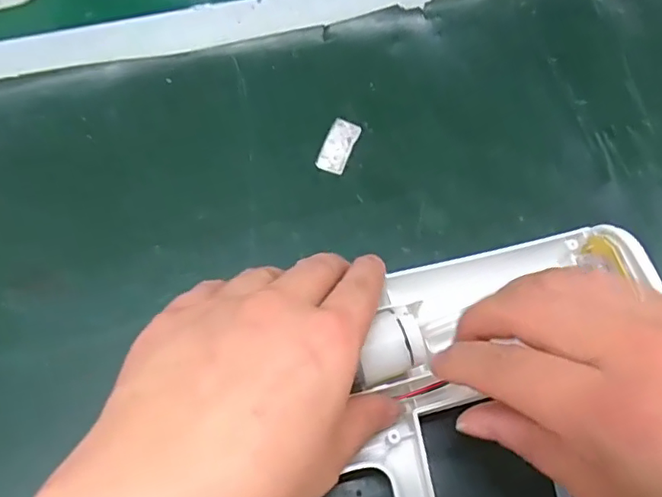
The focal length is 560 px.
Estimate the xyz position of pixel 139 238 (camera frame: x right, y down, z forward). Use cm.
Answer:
(-9.8, -0.5, 29.0)

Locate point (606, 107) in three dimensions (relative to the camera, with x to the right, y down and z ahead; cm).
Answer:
(16.1, -8.3, 32.2)

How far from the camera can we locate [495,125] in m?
0.322

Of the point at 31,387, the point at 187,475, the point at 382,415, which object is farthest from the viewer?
the point at 31,387

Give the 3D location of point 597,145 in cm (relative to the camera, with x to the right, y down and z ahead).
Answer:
(15.0, -5.8, 31.0)

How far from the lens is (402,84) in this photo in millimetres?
331

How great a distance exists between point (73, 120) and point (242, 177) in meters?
0.102

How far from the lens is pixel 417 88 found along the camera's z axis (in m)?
0.330

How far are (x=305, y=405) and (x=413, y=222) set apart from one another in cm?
15.3

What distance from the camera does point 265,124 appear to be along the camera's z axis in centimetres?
32.0

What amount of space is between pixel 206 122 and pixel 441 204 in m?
0.141

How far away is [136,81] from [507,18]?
0.751 feet

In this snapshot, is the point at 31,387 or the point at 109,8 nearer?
the point at 31,387

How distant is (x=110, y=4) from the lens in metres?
0.376

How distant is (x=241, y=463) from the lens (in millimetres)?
153

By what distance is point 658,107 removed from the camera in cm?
32.7

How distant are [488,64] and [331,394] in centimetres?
24.6

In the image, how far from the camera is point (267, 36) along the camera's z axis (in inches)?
13.65

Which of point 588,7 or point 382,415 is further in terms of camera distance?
point 588,7

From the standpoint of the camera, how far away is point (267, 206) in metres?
0.298

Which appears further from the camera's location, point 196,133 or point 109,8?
point 109,8

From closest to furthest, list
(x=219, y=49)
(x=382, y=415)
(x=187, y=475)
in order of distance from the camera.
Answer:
(x=187, y=475), (x=382, y=415), (x=219, y=49)

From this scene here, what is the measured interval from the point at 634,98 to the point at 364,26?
0.551 ft
